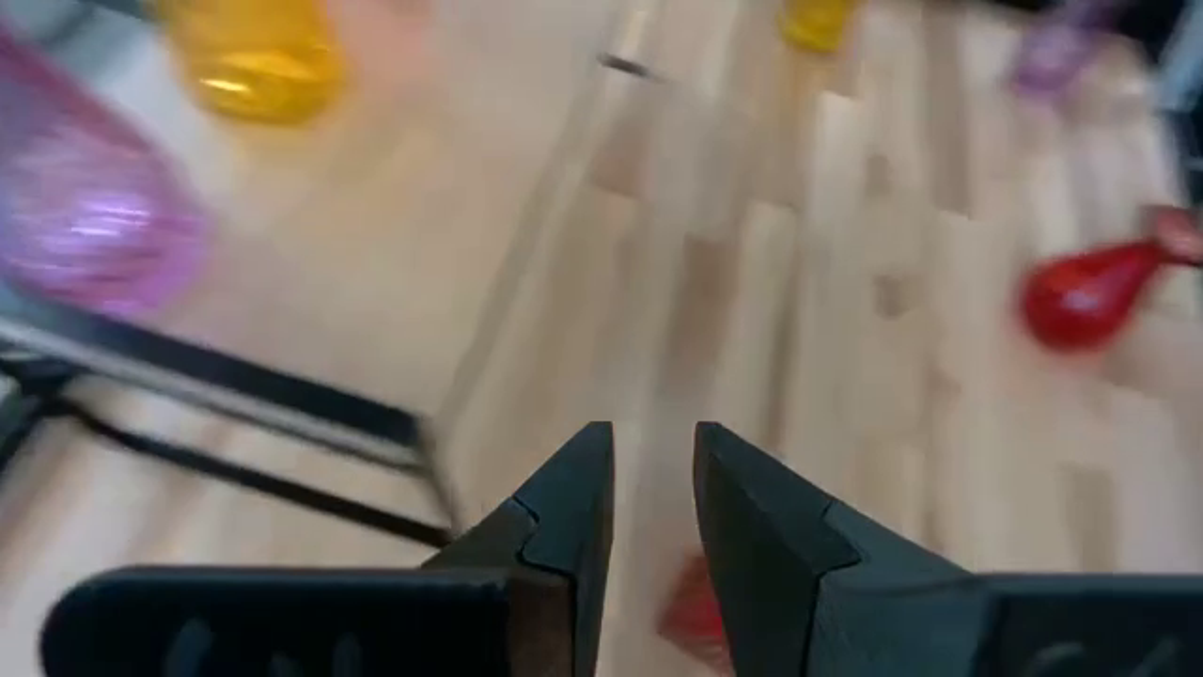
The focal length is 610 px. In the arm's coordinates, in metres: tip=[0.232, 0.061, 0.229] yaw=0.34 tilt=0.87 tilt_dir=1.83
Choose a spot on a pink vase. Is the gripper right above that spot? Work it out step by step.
Pink vase: at (85, 215)
Spot straight below the gripper: (585, 606)
Gap right in the image ≈ -0.163 m
Gap up in the image ≈ 0.085 m
Image right, in the arm's axes = (cos(yaw), sin(yaw)) = (cos(0.34), sin(0.34)) = (0.943, 0.333)
Image up, in the arm's axes = (-sin(yaw), cos(yaw)) = (-0.333, 0.943)
Move = gap right × image right + gap up × image up = -0.163 × (0.943, 0.333) + 0.085 × (-0.333, 0.943) = (-0.182, 0.026) m
New position = tip + move = (0.232, 0.061) + (-0.182, 0.026) = (0.050, 0.087) m
Length of the move = √((-0.182)² + 0.026²) = 0.184 m
Lined up (within 0.02 m)? 0.184 ≥ 0.02, so no
